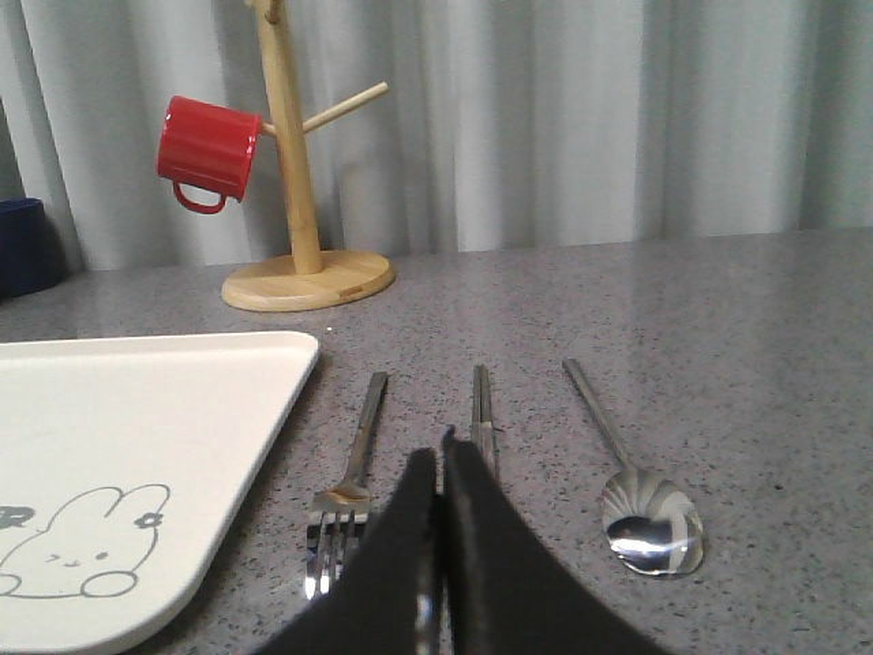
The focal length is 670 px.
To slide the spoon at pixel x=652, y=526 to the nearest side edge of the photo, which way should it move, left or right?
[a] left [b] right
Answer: [b] right
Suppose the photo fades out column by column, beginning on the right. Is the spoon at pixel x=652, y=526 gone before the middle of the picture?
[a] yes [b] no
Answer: [a] yes
